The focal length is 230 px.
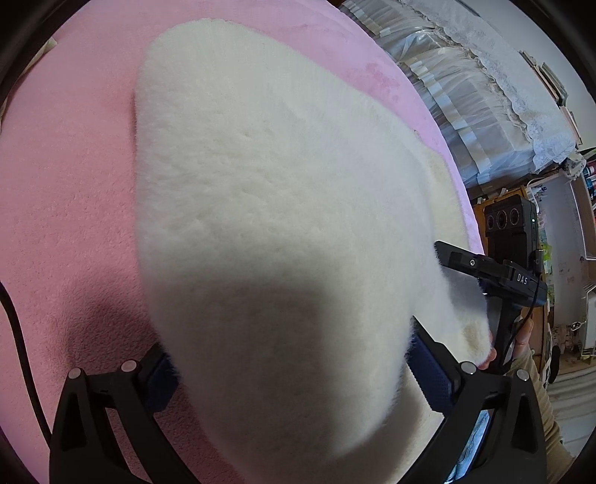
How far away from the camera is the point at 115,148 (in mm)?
97

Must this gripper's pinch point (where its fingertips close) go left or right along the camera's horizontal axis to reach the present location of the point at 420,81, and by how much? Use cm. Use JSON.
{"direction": "right", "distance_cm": 58.7}

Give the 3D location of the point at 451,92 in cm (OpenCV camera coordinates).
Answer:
(70.1, -72.1, 66.3)

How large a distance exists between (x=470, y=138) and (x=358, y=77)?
0.799 metres

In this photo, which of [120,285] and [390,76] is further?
[390,76]

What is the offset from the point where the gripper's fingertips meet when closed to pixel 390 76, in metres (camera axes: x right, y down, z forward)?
(0.215, -0.432, 0.243)

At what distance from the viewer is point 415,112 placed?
14.25 inches

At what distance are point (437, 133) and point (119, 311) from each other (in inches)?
23.64

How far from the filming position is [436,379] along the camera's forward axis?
6.0 centimetres

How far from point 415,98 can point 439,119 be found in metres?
0.578

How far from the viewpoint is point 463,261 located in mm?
145

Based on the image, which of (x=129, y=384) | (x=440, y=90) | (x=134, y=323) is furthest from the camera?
(x=440, y=90)

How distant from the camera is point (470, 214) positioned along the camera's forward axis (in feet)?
1.293

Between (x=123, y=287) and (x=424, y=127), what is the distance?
0.515 meters

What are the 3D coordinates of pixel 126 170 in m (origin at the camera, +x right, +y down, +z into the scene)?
(-0.098, -0.047, 0.099)

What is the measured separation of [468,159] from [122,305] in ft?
3.735

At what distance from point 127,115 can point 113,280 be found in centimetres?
11.2

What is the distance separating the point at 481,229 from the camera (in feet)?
2.677

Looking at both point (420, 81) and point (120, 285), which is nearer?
point (120, 285)

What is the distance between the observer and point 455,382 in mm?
50

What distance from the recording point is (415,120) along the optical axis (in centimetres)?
34.1

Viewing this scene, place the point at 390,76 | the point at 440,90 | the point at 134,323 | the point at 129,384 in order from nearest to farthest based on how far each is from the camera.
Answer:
the point at 129,384, the point at 134,323, the point at 390,76, the point at 440,90

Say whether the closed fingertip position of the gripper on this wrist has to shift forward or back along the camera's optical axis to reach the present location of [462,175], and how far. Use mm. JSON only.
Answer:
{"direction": "forward", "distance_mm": 651}

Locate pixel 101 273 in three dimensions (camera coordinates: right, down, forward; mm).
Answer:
(-97, 11, 83)

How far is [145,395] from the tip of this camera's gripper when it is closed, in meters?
0.095

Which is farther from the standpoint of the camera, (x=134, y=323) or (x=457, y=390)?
(x=134, y=323)

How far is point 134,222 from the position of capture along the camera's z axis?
9.7 cm
